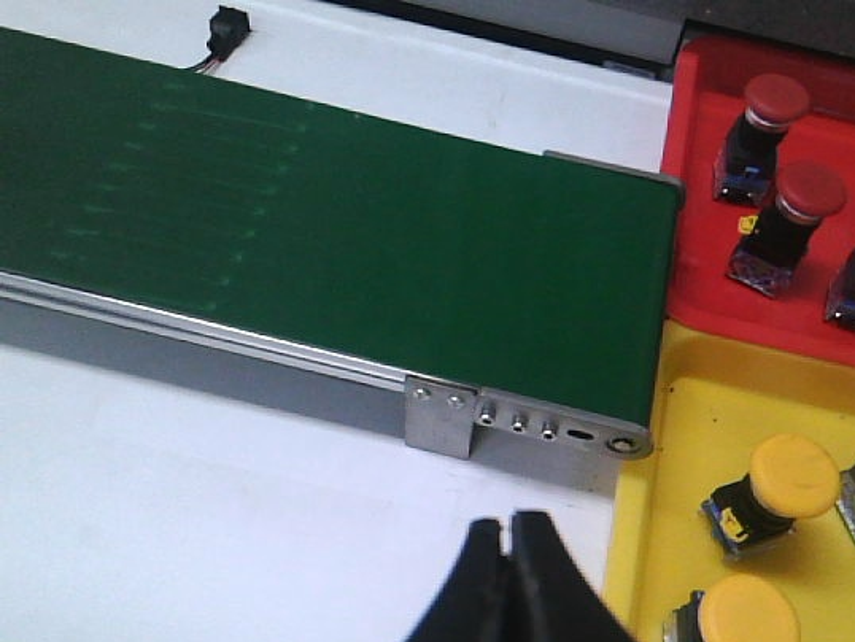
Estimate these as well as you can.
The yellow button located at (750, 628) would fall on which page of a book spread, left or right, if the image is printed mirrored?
Left
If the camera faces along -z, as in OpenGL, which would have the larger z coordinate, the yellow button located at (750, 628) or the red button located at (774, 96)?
The yellow button
